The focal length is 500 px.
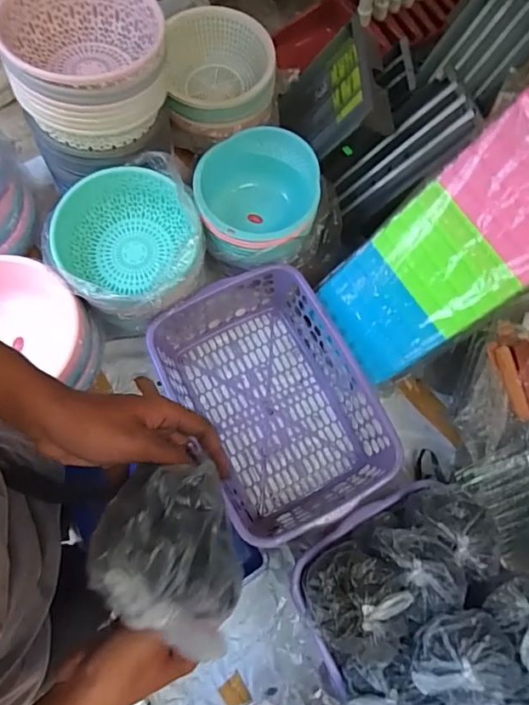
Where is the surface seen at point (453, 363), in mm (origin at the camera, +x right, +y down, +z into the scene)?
(362, 21, 958)

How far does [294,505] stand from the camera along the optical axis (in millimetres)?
930

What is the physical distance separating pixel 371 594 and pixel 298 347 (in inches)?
19.23

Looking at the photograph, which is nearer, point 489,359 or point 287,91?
point 489,359

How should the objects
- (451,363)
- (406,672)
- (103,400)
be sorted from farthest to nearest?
(451,363) → (406,672) → (103,400)

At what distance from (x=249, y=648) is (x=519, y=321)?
71.3 centimetres

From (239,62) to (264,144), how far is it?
23.3 centimetres

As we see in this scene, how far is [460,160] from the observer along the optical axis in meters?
0.743

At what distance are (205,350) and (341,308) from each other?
0.286 metres

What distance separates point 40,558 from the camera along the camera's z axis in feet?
1.643

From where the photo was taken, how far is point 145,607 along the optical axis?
32.9 cm

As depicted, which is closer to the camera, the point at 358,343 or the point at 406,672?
the point at 406,672

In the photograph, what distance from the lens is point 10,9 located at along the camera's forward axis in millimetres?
779

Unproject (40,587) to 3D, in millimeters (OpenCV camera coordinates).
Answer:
(-230, 241, 509)

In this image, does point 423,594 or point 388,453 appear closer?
point 423,594

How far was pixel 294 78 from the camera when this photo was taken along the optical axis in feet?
3.402

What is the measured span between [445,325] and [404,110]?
411 millimetres

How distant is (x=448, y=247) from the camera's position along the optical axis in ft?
2.584

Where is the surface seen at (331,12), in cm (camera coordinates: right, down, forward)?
(15.4, -78.4, 116.3)

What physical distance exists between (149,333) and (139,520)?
0.595 meters

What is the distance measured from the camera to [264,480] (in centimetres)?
95.2

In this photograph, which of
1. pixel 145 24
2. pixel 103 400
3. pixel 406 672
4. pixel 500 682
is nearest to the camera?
pixel 103 400

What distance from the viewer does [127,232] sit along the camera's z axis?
0.930 m
